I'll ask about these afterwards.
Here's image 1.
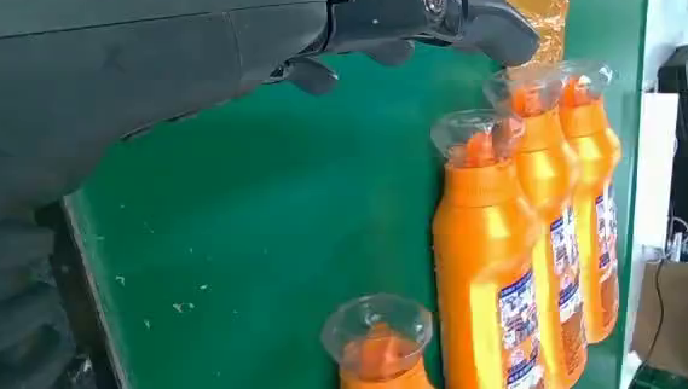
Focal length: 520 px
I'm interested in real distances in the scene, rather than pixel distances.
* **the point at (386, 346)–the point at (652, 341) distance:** 94.2 centimeters.
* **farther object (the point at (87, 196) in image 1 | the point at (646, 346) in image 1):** The point at (646, 346) in image 1.
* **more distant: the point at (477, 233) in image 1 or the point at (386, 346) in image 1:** The point at (477, 233) in image 1.
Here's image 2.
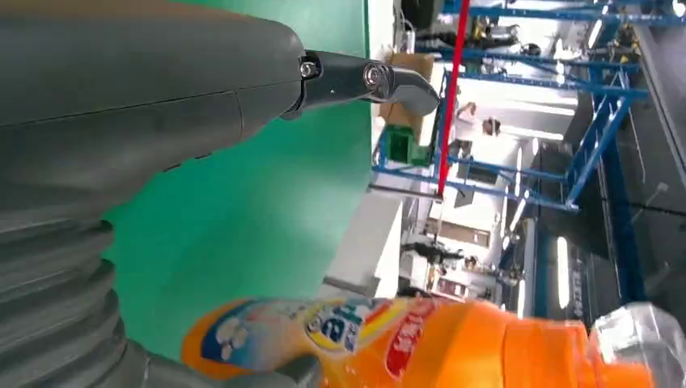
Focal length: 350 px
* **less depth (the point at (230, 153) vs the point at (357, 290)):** The point at (230, 153).
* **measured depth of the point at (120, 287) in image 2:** 33.5 centimeters.
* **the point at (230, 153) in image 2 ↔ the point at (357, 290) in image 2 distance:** 126.2 centimeters.
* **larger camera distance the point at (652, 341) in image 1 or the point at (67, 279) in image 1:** The point at (652, 341) in image 1.
